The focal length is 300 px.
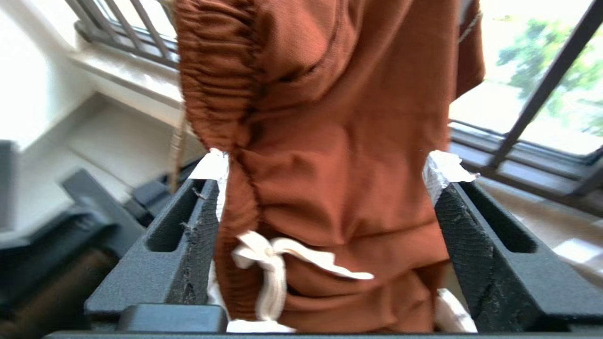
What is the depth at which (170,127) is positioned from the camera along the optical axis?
1.15 meters

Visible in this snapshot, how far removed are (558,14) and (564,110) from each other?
16.6 cm

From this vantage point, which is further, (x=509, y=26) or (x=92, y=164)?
(x=92, y=164)

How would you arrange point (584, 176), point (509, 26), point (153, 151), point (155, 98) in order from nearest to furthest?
point (509, 26) → point (584, 176) → point (155, 98) → point (153, 151)

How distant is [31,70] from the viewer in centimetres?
103.7

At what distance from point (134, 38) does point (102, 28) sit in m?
0.22

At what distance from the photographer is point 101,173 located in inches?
44.84

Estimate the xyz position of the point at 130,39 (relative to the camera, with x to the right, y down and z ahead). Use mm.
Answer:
(-529, -401, 925)

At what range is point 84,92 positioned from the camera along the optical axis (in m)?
1.20

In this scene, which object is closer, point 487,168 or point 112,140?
point 487,168

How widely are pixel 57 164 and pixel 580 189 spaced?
5.222ft

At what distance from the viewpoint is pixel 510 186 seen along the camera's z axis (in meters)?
0.55

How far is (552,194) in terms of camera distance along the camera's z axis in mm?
519

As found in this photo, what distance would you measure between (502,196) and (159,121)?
44.25 inches

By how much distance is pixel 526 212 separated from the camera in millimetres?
554

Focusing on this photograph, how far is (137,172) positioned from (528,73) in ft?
3.82

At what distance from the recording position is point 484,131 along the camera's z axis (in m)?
0.59

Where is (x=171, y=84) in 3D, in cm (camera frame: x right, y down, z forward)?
(-39.7, -25.9, 91.6)

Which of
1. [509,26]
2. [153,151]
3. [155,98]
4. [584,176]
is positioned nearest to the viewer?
[509,26]

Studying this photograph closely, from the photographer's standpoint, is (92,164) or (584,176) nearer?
(584,176)

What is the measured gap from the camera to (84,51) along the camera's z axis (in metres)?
1.10

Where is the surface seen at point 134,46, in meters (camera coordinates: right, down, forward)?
(-0.532, -0.391, 0.952)

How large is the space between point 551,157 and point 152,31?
95.6 cm
